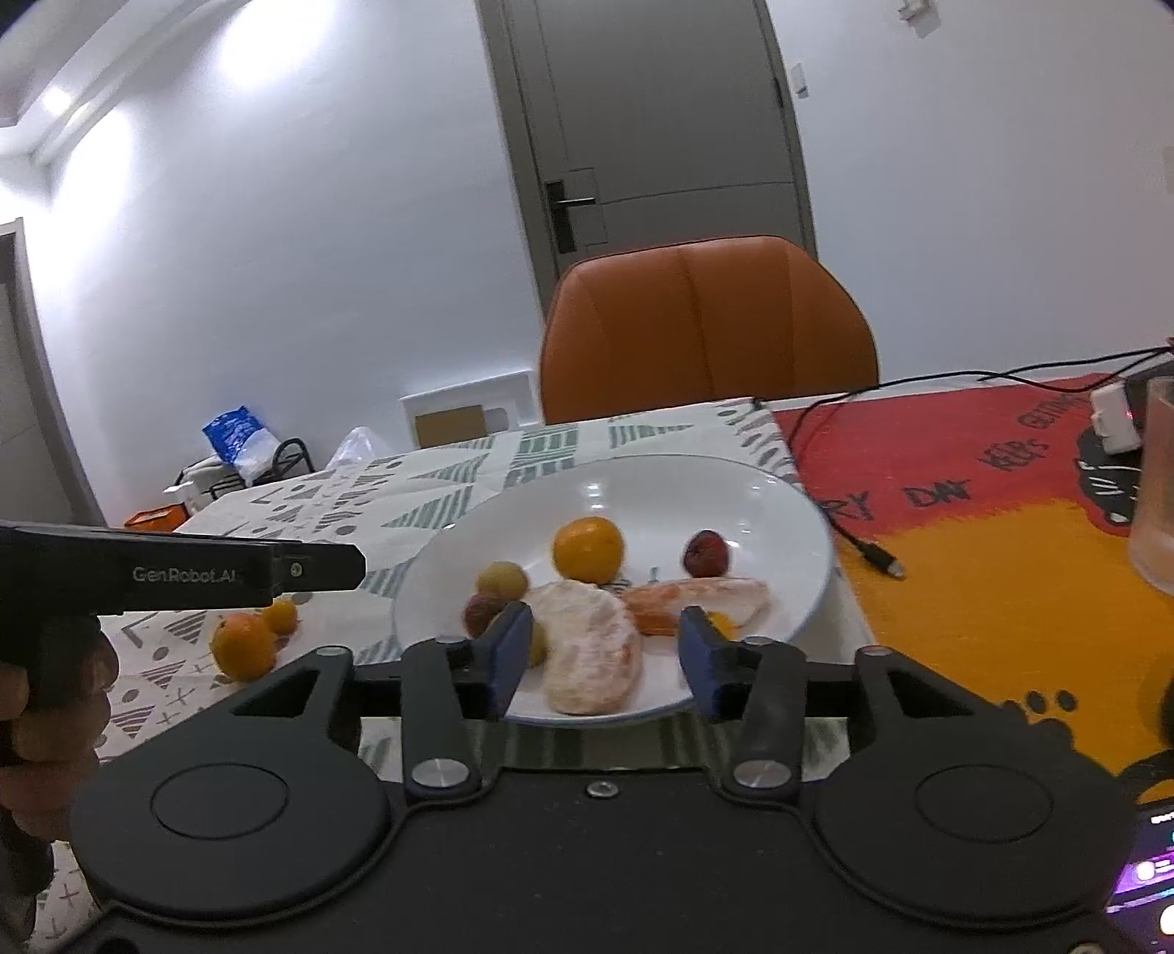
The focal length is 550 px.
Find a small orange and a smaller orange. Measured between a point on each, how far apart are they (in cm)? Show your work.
Small orange: pixel (588, 548), depth ≈ 27.3 cm
Smaller orange: pixel (287, 614), depth ≈ 29.7 cm
Gap across the image ≈ 19.8 cm
Depth gap = 29.7 − 27.3 = 2.4 cm
Straight-line distance = √(gap across the image² + depth gap²) = √(19.8² + 2.4²) = 19.9 cm
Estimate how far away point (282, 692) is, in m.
0.073
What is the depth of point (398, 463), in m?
0.547
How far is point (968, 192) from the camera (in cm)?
69.9
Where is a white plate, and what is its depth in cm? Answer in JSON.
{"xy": [658, 501], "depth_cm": 32.5}
